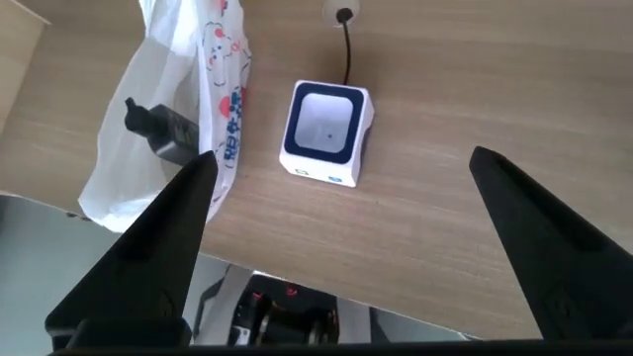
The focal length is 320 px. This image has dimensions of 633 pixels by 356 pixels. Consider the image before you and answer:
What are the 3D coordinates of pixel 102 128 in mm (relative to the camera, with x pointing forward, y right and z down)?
(437, -291, -64)

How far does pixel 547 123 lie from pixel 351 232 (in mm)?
270

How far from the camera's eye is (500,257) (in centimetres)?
36.6

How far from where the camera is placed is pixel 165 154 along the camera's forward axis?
15.58 inches

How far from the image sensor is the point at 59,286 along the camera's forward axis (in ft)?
4.516

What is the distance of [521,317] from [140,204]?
445mm

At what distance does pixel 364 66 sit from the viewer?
0.456 metres

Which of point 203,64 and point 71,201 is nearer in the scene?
point 203,64

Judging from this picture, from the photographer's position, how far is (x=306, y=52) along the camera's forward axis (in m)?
0.483

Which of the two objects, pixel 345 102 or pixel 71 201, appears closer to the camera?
pixel 345 102

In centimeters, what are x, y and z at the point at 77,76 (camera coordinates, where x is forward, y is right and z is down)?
(58.2, -43.3, -17.9)

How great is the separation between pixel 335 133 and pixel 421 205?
139 millimetres

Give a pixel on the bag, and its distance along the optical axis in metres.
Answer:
(213, 89), 0.387 metres

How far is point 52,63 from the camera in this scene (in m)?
0.604

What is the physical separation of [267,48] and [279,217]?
0.261m

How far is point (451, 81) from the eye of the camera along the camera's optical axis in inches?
16.64

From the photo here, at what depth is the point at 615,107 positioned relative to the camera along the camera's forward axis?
371mm

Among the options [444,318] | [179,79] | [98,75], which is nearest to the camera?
[444,318]
